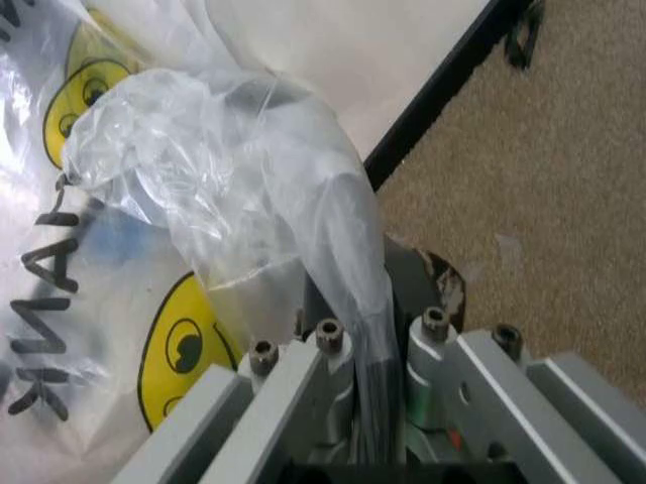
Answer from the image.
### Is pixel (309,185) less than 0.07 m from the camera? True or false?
False.

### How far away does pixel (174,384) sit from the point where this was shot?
17.6 cm.

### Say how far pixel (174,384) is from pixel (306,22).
32.6 cm.

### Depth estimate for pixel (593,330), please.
31.0 cm.

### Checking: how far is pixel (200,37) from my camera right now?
22.0 cm.

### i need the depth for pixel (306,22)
37.6 cm.

